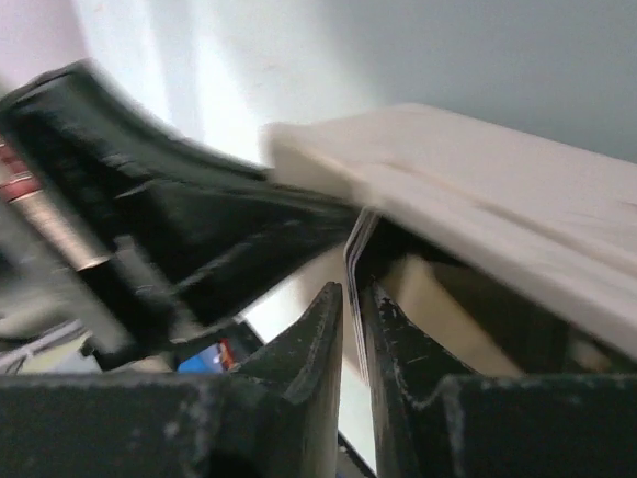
The spot at pixel x=322, y=44 — depth, in inches? Spell it out.
Eight inches

Find the depth of the spot at pixel x=338, y=160. Use inches. Spell it out.
Six inches

How much distance separates the camera from the spot at pixel x=228, y=84, in inches? Spell it out.
Twelve inches

Checking: how far is the spot at pixel x=297, y=384 from my camera right now, in inches? Spell it out.
Three inches

How far is the spot at pixel x=70, y=106 from me, looking through this camera, in inches? Spell it out.
Six inches

Give me the depth of the spot at pixel x=479, y=172. Use inches. Spell it out.
Five inches

